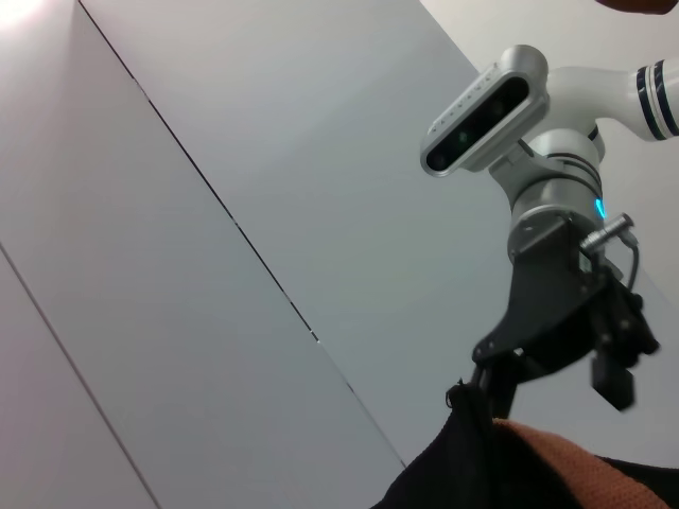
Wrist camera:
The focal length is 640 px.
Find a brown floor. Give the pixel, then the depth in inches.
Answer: brown floor not found
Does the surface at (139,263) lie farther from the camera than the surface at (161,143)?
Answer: no
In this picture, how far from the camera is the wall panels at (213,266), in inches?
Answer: 31.0
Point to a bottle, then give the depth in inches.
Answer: not in view
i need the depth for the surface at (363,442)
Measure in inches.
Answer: 31.3
